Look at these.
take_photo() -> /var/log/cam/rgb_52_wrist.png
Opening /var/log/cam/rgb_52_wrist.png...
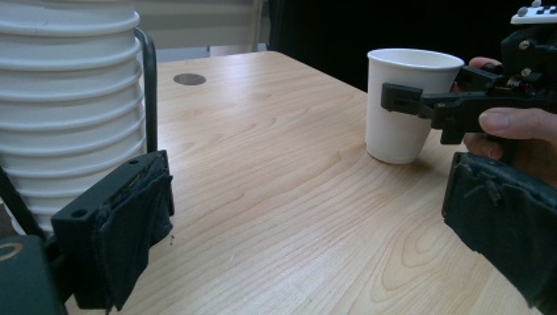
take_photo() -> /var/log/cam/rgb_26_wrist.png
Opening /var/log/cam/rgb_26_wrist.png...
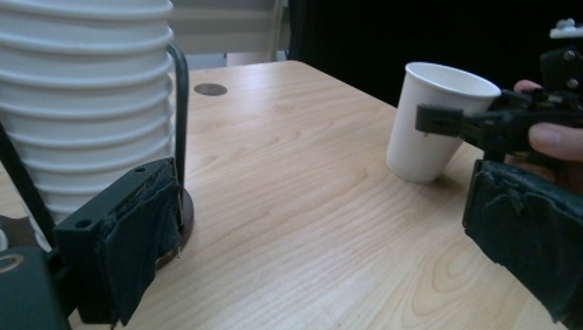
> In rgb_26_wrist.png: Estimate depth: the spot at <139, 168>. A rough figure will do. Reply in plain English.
The spot at <139, 168> sits about 85 mm away.
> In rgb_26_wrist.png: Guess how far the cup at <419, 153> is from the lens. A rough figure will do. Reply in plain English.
Somewhere near 306 mm.
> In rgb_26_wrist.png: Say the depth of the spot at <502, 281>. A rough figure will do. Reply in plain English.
Looks like 231 mm.
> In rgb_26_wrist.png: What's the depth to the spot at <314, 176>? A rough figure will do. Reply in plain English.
Approximately 309 mm.
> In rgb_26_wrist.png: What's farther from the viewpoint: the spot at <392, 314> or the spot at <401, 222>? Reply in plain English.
The spot at <401, 222> lies farther out.
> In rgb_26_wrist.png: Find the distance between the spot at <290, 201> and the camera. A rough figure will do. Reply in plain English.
Looks like 272 mm.
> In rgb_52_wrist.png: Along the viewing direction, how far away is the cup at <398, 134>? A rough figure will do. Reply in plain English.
Roughly 302 mm from the viewpoint.
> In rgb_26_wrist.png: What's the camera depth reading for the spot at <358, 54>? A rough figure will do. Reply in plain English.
Approximately 1398 mm.
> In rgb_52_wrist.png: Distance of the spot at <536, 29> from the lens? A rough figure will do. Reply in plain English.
Roughly 207 mm.
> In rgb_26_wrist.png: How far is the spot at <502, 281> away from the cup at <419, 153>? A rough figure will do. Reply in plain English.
Estimated: 131 mm.
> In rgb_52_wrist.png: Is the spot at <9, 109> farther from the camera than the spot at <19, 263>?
Yep
